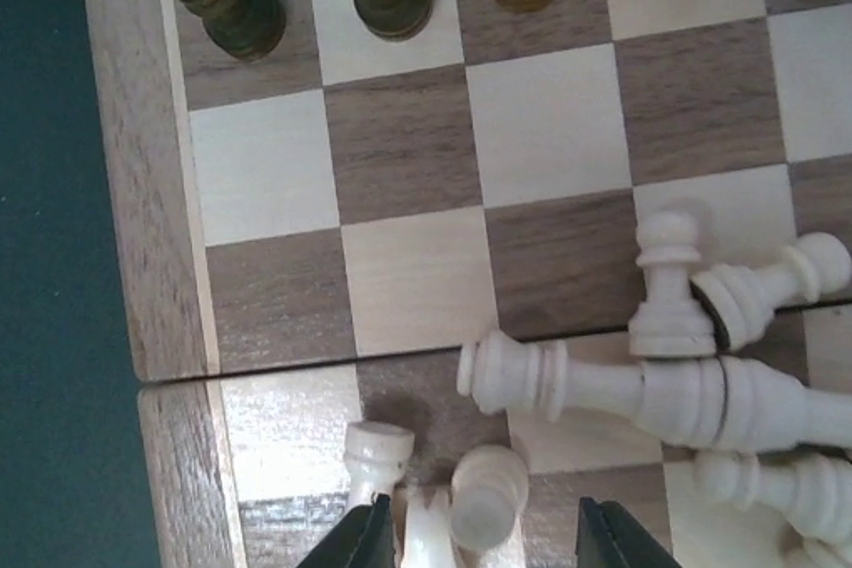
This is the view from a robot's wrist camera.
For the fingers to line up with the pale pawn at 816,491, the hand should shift 6 centimeters to the right.
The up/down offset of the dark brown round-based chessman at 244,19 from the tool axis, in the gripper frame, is 7 centimeters up.
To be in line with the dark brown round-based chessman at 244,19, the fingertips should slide 5 centimeters to the left.
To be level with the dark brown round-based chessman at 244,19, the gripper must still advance 7 centimeters.
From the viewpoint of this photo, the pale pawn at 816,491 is 12 centimeters away.
